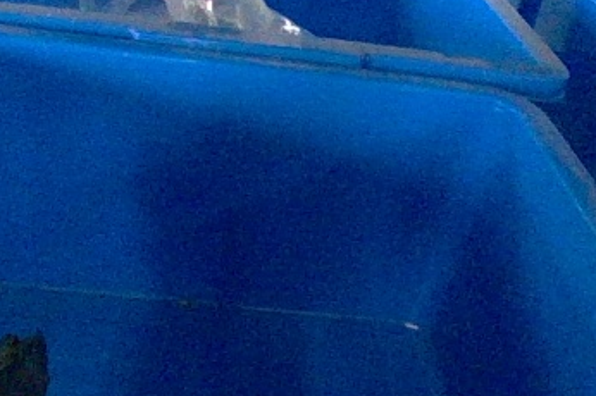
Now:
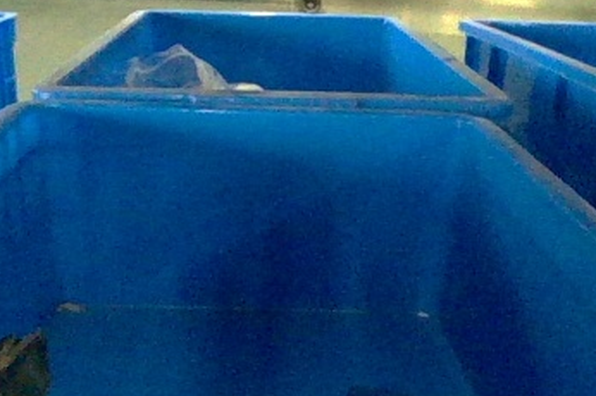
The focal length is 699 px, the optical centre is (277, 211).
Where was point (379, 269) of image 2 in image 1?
[365, 271]
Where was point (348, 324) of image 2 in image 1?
[319, 335]
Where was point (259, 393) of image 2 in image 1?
out of view
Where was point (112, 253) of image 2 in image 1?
[25, 225]
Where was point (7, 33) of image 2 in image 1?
out of view
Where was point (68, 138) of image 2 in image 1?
out of view
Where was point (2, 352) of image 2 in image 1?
on the gripper
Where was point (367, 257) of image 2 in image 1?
[351, 255]
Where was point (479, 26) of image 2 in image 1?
out of view
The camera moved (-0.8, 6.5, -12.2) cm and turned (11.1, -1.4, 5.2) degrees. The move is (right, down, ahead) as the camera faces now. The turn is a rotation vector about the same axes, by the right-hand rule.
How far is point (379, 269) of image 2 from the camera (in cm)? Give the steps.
In image 1: (365, 271)
Lens distortion: small
Without the rotation = (365, 271) rotated by (-11.1, 1.4, -5.2) degrees = (397, 402)
Parallax in y = 402 - 269 = 133 px
Pixels from centre = 402 - 211 = 191 px
Depth = (focal length · move down - pixels from centre · move ahead) / parallax = (699 · 6.5 - 191 · (-12.2)) / 133 = (4543.5 - (-2330.2)) / 133 = 6873.7 / 133 = 51.7 cm
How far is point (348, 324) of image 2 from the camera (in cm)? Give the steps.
In image 1: (319, 335)
Lens distortion: small
Without the rotation = (319, 335) rotated by (-11.1, 1.4, -5.2) degrees = (357, 476)
Parallax in y = 476 - 324 = 152 px
Pixels from centre = 476 - 211 = 265 px
Depth = (focal length · move down - pixels from centre · move ahead) / parallax = (699 · 6.5 - 265 · (-12.2)) / 152 = (4543.5 - (-3233)) / 152 = 7776.5 / 152 = 51.2 cm
